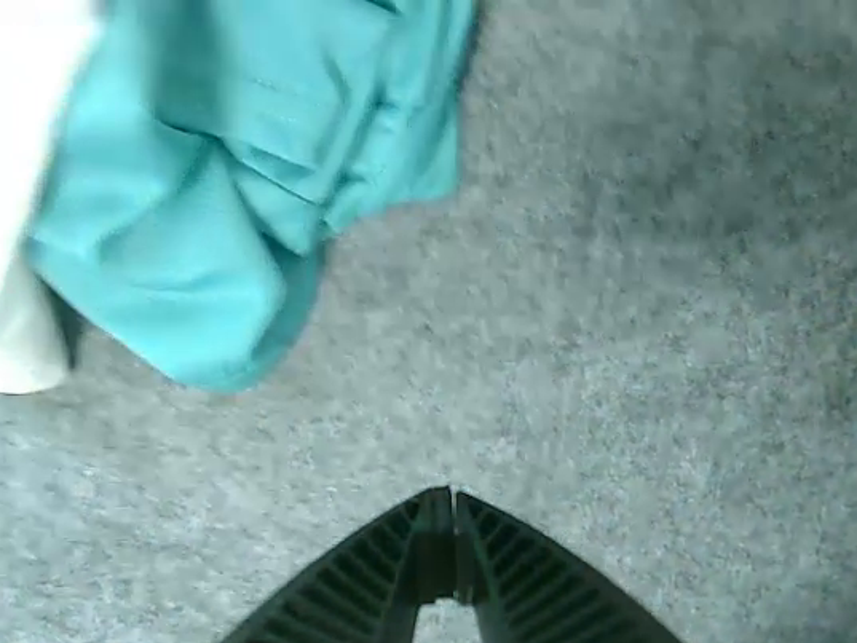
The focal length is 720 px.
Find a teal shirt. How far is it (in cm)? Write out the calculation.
Position in the image: (227, 176)
Opposite edges: (42, 195), (444, 195)
Size in pixels = 444 − 42 = 402 px
Physical size ≈ 10.4 cm
Depth = focal length × physical size ÷ size in pixels = 720 × 10.4 ÷ 402 = 18.6 cm
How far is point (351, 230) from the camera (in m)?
0.220
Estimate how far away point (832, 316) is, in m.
0.218
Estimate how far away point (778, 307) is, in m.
0.218
